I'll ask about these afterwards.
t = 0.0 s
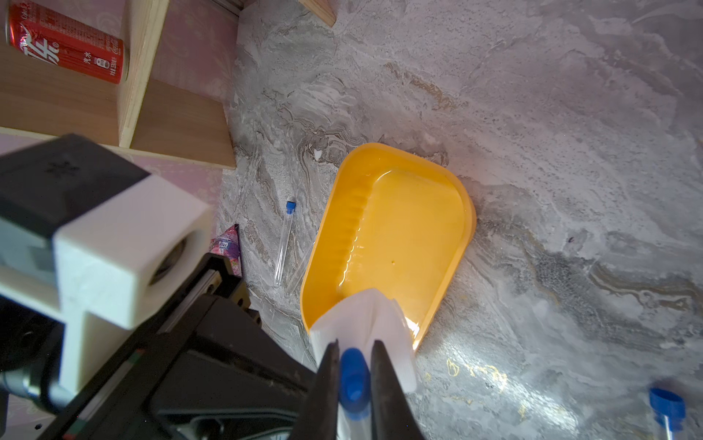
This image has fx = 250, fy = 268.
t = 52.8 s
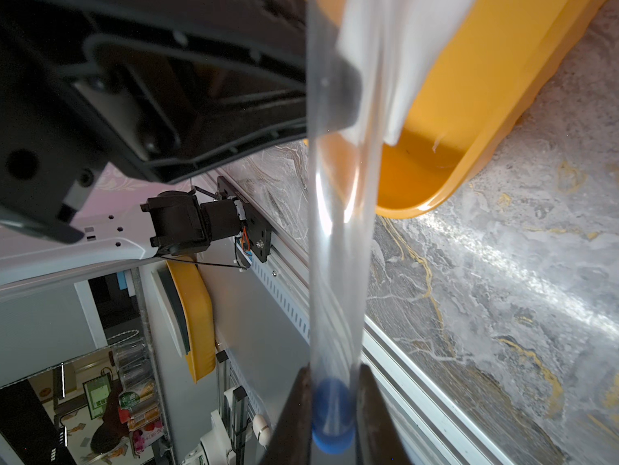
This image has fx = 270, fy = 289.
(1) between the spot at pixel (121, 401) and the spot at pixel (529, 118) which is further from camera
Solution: The spot at pixel (121, 401).
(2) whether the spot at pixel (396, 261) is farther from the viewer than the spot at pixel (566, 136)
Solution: Yep.
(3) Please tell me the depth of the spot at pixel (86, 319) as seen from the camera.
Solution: 82.3cm.
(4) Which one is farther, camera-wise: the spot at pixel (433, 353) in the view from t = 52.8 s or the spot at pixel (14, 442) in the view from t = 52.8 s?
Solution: The spot at pixel (14, 442) in the view from t = 52.8 s.
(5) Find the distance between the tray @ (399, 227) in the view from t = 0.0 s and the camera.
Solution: 31.1cm.
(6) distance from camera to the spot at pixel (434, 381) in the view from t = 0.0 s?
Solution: 28.3cm.
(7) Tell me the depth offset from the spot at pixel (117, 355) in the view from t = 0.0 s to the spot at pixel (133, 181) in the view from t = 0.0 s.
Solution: -3.2cm.
